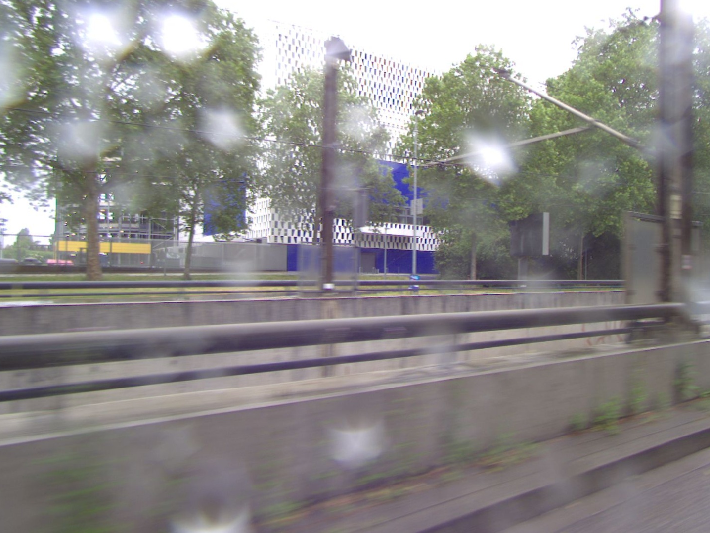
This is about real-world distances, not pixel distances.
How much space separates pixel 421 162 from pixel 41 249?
109ft

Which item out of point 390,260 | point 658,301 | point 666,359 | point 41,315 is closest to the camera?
point 666,359

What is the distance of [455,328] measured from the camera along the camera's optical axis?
46.0 feet

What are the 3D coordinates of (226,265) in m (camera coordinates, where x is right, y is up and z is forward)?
(-13.32, 0.09, 50.50)

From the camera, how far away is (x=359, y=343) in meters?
12.2

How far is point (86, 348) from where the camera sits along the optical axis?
352 inches

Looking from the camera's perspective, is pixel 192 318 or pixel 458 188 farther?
pixel 458 188

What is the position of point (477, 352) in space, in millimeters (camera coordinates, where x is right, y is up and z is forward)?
(3614, -2448, 14417)

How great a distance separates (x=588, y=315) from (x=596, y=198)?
22.3m

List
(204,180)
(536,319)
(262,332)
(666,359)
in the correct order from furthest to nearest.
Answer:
(204,180), (536,319), (262,332), (666,359)

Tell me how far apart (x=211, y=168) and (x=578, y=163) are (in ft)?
89.3

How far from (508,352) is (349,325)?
19.8 feet

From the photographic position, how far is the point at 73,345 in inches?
348

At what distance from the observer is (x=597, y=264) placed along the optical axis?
59266 mm

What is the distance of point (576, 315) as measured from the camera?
677 inches

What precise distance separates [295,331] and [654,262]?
7704mm

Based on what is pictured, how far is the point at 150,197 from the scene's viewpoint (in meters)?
39.2

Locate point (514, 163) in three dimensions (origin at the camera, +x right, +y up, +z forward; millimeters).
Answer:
(10184, 6314, 30984)

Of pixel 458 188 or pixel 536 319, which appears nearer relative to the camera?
pixel 536 319

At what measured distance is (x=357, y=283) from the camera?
12476mm

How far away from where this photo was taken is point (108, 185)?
29.7 meters

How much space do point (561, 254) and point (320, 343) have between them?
156ft

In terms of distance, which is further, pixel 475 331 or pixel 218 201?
pixel 218 201
